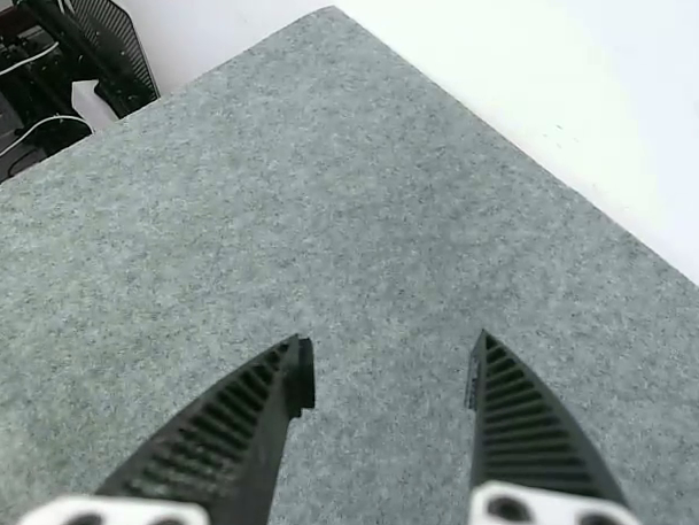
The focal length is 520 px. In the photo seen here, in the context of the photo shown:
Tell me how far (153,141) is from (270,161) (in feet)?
0.316

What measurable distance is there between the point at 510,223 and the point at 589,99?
90 millimetres

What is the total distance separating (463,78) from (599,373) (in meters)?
0.228

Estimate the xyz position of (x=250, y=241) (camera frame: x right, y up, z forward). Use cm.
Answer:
(-7.0, 1.5, 36.6)

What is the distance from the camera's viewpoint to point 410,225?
363mm

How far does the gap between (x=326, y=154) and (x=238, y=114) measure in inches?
3.19

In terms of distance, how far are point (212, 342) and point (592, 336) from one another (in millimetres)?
240

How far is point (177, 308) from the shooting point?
0.351 metres

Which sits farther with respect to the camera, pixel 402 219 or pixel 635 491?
pixel 402 219

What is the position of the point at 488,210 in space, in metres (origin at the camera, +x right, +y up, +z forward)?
(0.096, 0.036, 0.362)

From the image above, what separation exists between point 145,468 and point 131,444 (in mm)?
270

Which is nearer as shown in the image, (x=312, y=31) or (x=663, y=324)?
(x=663, y=324)

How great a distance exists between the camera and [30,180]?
398 mm

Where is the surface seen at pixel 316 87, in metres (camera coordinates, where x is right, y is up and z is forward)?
(-0.026, 0.138, 0.411)

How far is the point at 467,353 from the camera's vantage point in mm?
332

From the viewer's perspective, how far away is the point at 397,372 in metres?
0.329

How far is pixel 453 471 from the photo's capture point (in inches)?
11.93

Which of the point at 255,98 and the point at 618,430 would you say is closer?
the point at 618,430

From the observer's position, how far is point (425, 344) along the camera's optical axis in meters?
0.335

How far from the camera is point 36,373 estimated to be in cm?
34.2

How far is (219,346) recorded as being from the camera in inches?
13.36
